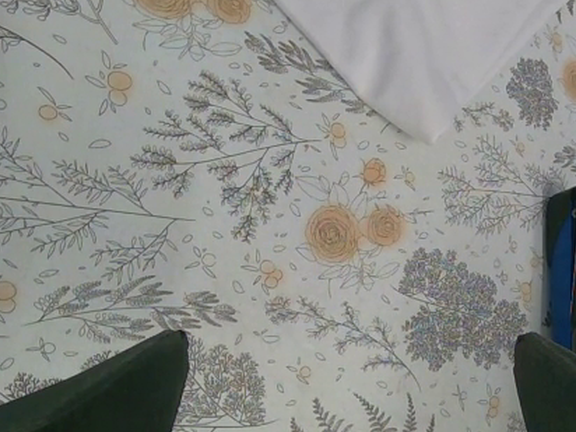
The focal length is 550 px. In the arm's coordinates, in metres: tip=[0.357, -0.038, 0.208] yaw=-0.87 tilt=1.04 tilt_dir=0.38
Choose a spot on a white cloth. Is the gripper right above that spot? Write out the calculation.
White cloth: pixel (418, 13)
Going straight down, the gripper lands at: (192, 327)
Offset right in the image: about 0.145 m
Offset up in the image: about 0.223 m
Image right, in the arm's axes = (cos(yaw), sin(yaw)) = (cos(-0.87), sin(-0.87)) = (0.645, -0.764)
Image up, in the arm's axes = (-sin(yaw), cos(yaw)) = (0.764, 0.645)
Move = offset right * image right + offset up * image up = 0.145 * (0.645, -0.764) + 0.223 * (0.764, 0.645) = (0.264, 0.033) m
New position = tip + move = (0.357, -0.038) + (0.264, 0.033) = (0.621, -0.005) m
Length of the move = sqrt(0.264^2 + 0.033^2) = 0.266 m
Lined up (within 0.02 m)? 0.266 >= 0.02, so no
